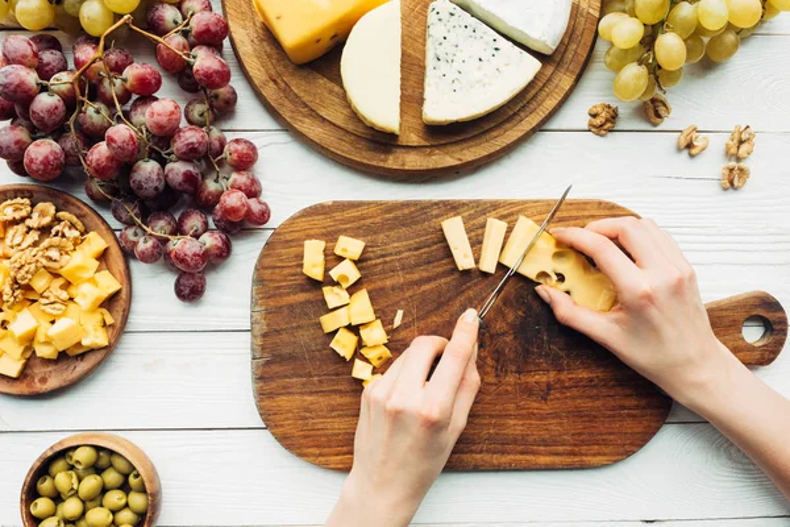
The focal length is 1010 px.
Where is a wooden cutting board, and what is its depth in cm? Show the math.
Location: (516, 339)
Opposite edges: (252, 303), (769, 362)
Span in the image = sqrt((769 - 252)**2 + (362 - 303)**2) = 520 px
Physical span ~ 41.0 cm
Depth = focal length * physical span / span in the image = 1010 * 41.0 / 520 = 79.6 cm
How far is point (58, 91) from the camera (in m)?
0.749
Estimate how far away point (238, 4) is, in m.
0.796
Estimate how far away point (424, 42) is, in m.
0.807
